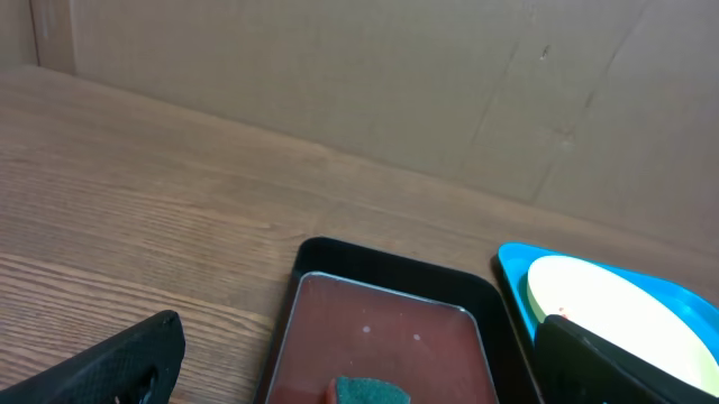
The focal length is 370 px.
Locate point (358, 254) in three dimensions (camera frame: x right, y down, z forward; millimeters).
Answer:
(-2, 47, 336)

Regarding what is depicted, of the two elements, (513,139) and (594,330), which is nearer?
(594,330)

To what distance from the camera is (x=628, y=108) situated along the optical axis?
0.55 m

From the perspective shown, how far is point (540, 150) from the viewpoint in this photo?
0.59 meters

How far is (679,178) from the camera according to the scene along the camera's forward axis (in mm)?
602

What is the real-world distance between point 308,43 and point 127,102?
0.29m

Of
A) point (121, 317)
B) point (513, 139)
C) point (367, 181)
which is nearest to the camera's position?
point (121, 317)

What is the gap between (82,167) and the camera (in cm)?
38.9

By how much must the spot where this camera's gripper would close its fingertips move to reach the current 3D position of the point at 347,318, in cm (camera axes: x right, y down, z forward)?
(-1.0, 6.4, 21.4)

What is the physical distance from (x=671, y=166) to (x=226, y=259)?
0.69 m

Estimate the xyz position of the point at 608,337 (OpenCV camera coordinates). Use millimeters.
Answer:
(260, 142, 380)

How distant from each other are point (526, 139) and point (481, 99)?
4.04 inches

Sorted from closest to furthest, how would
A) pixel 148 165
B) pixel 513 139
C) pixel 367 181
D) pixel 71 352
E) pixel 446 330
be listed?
pixel 71 352 < pixel 446 330 < pixel 148 165 < pixel 367 181 < pixel 513 139

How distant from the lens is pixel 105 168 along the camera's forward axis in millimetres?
398

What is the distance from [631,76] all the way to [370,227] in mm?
454

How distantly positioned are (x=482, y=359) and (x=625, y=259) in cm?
38.4

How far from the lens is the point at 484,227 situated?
520mm

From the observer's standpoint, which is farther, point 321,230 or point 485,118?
point 485,118

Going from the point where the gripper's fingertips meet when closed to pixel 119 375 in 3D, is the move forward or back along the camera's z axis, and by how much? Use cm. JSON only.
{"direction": "back", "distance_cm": 2.5}

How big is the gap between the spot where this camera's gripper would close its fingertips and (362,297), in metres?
0.24

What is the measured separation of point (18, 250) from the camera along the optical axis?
0.28m

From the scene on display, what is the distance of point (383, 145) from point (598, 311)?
0.37 meters

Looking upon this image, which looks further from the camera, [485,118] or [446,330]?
[485,118]

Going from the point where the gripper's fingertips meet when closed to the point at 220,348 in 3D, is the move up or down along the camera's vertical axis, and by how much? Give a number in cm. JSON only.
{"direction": "down", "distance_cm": 7.1}

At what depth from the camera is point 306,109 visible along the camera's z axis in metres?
0.58

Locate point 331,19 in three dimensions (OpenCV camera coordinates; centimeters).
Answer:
(-4.2, -26.1, 51.8)

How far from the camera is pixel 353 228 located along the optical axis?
1.411 feet
